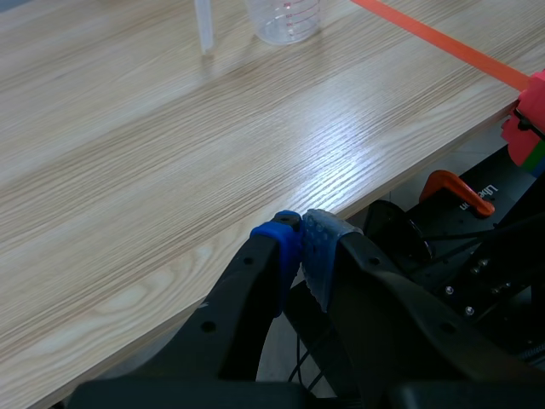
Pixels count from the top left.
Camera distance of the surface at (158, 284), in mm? 227
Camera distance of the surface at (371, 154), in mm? 262
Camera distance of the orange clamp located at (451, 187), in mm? 475
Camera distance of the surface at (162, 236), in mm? 248
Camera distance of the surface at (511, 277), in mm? 356
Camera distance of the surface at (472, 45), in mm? 314
